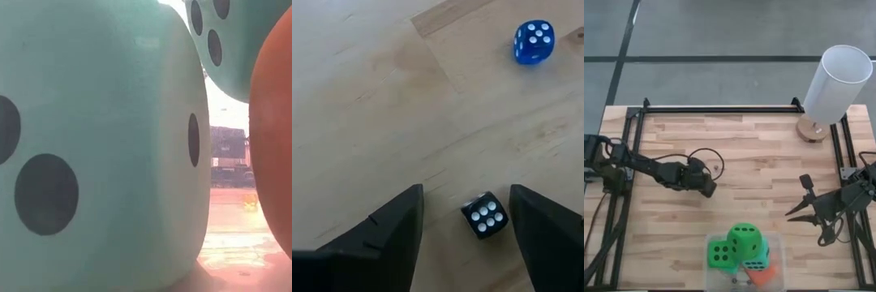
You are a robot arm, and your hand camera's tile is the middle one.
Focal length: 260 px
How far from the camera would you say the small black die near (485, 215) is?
0.098 metres

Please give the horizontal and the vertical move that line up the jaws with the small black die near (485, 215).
Right 0.005 metres, down 0.002 metres

